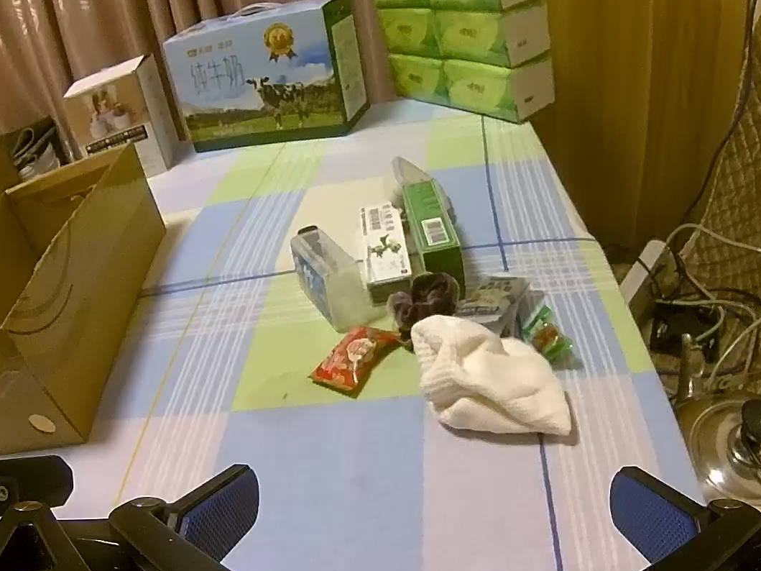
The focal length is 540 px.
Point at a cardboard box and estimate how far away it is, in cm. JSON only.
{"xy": [266, 72], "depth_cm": 68.7}
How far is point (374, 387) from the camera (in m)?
0.392
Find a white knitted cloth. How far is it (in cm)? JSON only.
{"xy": [481, 381], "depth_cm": 32.0}
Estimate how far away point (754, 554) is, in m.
0.074
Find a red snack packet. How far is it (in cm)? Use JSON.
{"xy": [346, 367], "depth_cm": 39.4}
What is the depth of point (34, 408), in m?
0.339
